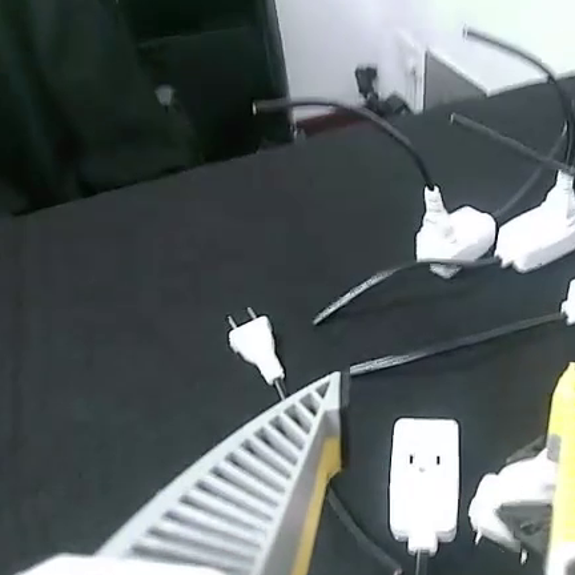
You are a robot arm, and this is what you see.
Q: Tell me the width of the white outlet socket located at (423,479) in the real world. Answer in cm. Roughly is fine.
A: 3 centimeters
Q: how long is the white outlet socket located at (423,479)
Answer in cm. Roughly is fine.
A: 6 centimeters
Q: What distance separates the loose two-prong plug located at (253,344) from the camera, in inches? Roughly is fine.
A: 13 inches
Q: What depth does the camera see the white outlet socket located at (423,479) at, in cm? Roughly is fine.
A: 26 centimeters
